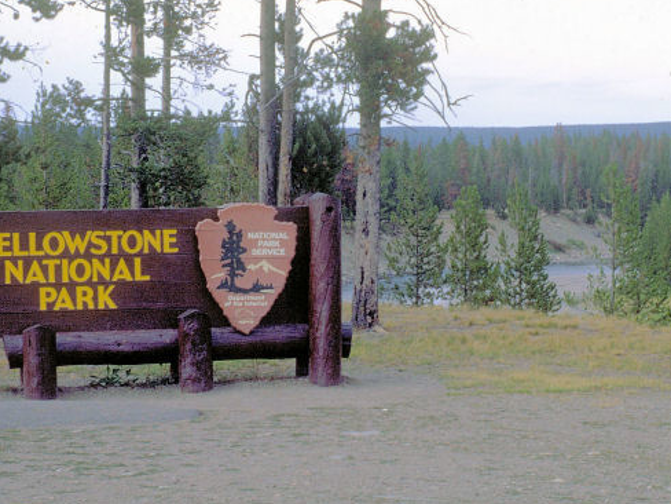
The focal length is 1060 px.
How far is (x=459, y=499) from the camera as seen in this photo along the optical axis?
677 centimetres

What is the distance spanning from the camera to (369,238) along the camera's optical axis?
18.4 metres

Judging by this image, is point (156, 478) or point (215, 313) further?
point (215, 313)

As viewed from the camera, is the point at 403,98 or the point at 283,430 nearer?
the point at 283,430

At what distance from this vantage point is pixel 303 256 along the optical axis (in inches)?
495

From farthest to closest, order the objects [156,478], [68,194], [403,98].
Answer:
[68,194] → [403,98] → [156,478]

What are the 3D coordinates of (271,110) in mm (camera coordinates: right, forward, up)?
(-1404, 23311, 3115)

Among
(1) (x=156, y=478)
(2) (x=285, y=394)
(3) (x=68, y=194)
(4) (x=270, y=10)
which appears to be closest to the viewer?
(1) (x=156, y=478)

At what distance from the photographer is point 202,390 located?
1206 centimetres

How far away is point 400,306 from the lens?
26131mm

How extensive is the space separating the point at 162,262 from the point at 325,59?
6.84 metres

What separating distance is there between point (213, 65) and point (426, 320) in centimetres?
1275

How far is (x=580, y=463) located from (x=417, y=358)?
7.99 meters

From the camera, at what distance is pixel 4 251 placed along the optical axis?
1190 centimetres

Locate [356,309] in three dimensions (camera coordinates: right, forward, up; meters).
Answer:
(0.39, 18.98, -1.02)

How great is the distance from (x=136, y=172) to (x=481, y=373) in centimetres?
1643

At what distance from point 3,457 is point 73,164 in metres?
52.8

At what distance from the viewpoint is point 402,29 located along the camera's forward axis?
57.7 ft

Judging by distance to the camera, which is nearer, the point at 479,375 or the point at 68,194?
the point at 479,375

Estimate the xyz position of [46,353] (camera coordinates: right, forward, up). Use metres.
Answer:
(-3.17, 11.74, -1.10)

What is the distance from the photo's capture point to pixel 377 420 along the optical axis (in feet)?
33.0

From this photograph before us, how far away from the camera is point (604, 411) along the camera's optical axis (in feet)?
35.0

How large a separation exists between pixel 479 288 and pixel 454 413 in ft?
110
